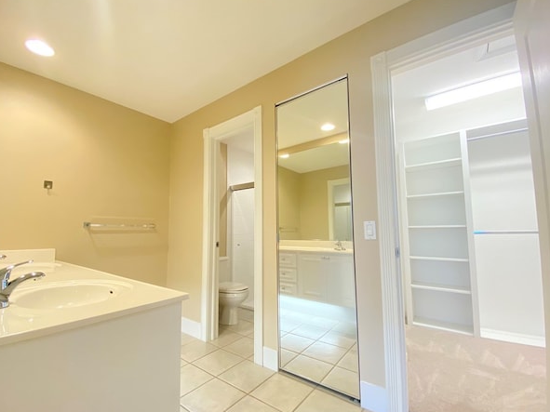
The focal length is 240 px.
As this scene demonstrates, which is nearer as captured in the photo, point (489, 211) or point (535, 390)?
point (535, 390)

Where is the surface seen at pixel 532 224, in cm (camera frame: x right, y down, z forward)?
(246, 18, 234)

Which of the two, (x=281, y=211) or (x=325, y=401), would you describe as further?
(x=281, y=211)

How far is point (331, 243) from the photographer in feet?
6.46

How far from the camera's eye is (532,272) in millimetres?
2313

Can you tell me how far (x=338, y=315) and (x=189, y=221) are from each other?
176 cm

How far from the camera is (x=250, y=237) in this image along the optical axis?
143 inches

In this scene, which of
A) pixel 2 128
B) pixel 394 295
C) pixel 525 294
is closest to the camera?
pixel 394 295

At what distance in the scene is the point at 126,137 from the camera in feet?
8.41

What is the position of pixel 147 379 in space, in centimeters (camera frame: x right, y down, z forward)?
(-44, 60, 81)

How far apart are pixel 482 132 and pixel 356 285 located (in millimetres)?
2276

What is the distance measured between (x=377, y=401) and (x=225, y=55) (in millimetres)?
2531

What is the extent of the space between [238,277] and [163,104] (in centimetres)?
242

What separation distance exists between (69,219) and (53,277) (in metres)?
1.05

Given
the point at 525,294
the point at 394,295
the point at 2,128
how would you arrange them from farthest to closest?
the point at 525,294 → the point at 2,128 → the point at 394,295

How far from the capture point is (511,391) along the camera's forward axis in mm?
1558

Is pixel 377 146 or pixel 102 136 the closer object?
pixel 377 146

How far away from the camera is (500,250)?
2.45 metres

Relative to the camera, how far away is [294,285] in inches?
80.5

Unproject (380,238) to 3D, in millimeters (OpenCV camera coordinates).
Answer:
(626, 196, 1449)

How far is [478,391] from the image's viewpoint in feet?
5.14

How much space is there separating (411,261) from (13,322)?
326cm

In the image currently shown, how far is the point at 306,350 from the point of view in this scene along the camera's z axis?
6.32 feet
